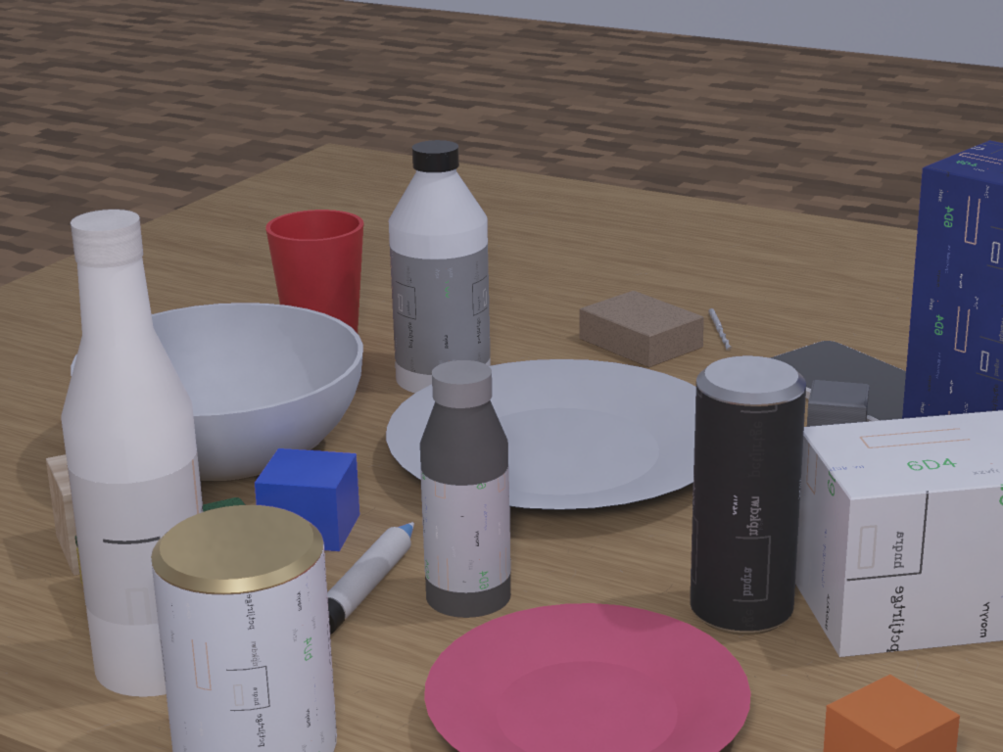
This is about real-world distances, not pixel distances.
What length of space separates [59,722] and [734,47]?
5022 millimetres

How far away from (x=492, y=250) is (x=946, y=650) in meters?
0.647

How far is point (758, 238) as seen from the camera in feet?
4.702

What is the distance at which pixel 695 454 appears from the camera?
85.9 centimetres

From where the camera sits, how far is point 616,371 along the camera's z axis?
1.145m

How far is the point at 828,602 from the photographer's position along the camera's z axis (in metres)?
0.869

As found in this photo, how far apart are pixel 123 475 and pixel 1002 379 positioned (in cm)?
47.3

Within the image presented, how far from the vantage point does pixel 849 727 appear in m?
0.744

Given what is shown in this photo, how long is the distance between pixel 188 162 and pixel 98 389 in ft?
12.598

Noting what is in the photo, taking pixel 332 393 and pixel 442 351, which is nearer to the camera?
pixel 332 393

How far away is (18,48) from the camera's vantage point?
5778 millimetres

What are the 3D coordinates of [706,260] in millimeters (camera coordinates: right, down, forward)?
(163, -92, 1386)

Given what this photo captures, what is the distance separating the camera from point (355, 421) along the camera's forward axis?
1122 millimetres

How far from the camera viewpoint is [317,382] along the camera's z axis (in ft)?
3.654

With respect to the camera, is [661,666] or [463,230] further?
[463,230]

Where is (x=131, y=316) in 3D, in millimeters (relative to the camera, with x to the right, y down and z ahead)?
(-165, -27, 780)

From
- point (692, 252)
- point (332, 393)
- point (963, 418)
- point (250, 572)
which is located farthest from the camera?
point (692, 252)

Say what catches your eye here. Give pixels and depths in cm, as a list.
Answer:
- bottle (465,494): 87.1 cm
